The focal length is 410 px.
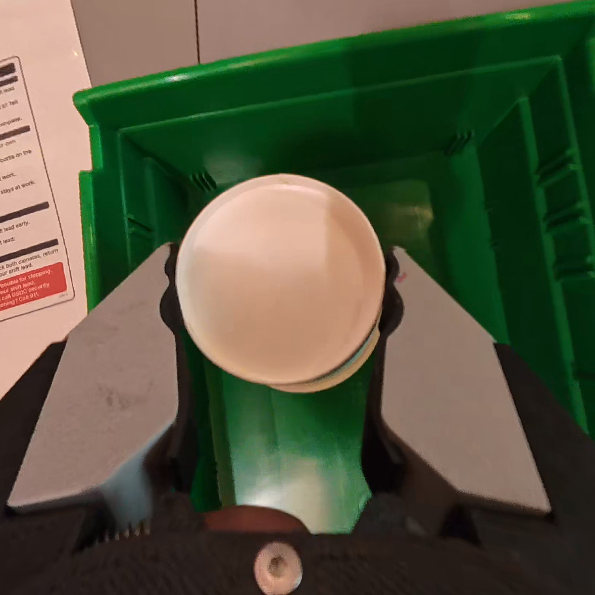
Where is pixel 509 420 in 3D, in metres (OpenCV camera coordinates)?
(0.038, 0.022, 0.075)

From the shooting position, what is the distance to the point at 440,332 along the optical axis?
95mm

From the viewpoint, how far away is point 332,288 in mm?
115

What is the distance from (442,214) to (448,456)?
0.21 m

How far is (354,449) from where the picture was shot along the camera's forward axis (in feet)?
0.81

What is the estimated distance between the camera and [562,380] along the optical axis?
0.20m

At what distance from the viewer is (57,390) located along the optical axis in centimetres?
7.7

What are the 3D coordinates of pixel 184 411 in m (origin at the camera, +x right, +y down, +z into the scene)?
(-0.021, 0.021, 0.074)

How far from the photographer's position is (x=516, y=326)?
0.23 metres

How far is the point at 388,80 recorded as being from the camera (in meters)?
0.18

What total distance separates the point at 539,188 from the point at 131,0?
0.945 feet

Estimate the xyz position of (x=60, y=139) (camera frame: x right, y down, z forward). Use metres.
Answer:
(-0.163, -0.108, 0.270)

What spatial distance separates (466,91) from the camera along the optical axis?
192mm

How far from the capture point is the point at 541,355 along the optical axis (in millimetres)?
215
